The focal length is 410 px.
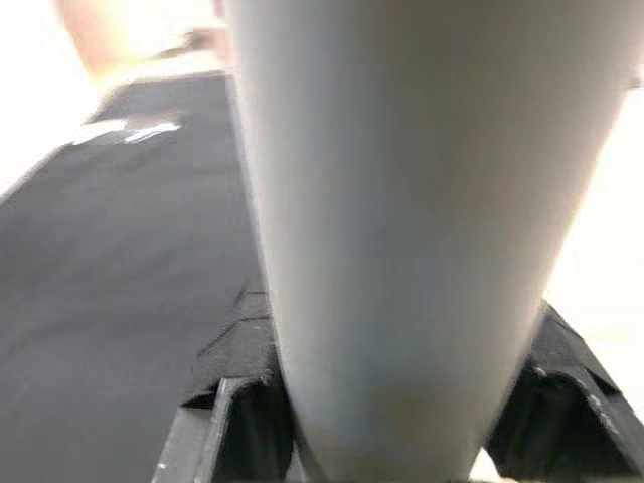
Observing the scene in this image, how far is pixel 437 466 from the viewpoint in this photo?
0.202 ft

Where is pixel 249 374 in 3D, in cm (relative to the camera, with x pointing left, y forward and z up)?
(1.1, 6.0, -2.0)

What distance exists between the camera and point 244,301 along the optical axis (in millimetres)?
74

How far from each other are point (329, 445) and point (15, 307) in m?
0.425

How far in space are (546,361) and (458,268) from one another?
1.03 inches

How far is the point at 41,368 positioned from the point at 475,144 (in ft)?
1.253

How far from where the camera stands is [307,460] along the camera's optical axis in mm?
67

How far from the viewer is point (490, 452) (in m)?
0.067

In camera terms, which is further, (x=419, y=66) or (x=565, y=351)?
(x=565, y=351)

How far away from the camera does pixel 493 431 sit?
0.213ft

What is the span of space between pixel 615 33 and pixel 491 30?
1.2 cm

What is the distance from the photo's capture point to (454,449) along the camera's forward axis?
61 millimetres

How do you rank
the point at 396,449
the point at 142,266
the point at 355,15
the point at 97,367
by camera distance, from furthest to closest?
the point at 142,266 > the point at 97,367 > the point at 396,449 > the point at 355,15

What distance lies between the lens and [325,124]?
0.136 feet

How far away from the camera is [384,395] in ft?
0.174

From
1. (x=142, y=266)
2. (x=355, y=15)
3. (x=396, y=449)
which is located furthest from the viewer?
(x=142, y=266)

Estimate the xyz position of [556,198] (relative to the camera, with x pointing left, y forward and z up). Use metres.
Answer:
(-0.026, 0.045, 0.004)

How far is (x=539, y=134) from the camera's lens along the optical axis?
0.131ft

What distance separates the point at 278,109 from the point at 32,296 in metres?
0.441

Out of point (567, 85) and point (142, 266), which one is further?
point (142, 266)

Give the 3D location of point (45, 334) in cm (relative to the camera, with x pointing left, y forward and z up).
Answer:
(23.5, 34.7, -8.2)

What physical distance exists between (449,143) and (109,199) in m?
0.559

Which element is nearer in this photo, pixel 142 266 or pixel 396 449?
pixel 396 449
